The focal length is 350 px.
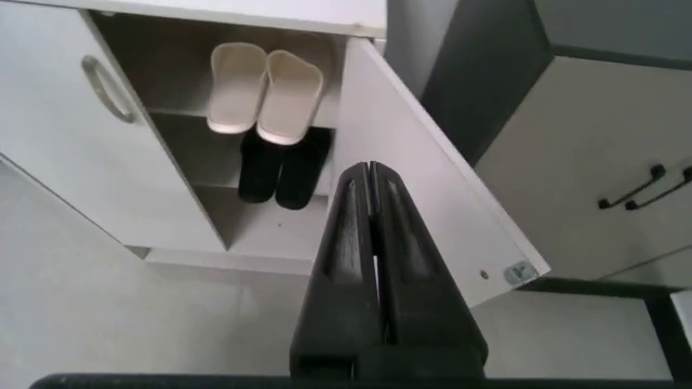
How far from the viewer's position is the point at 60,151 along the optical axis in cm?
59.8

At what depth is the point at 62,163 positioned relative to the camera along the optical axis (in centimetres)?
62.9

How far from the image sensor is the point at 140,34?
622mm

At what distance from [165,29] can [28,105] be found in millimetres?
250

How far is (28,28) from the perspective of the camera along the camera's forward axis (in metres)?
0.387

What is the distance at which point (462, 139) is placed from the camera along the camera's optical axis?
60.5cm

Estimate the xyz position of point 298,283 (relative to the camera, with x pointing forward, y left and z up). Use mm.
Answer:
(1111, 138, -284)

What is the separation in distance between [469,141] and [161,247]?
86.5cm

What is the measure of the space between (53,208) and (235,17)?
1058 mm

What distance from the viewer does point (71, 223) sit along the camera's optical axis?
1.079m

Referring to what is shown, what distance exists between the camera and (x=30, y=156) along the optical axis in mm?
613

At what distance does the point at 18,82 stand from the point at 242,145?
387mm

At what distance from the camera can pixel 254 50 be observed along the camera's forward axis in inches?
22.76

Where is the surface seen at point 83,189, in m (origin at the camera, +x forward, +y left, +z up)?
(0.715, 0.527, 0.008)
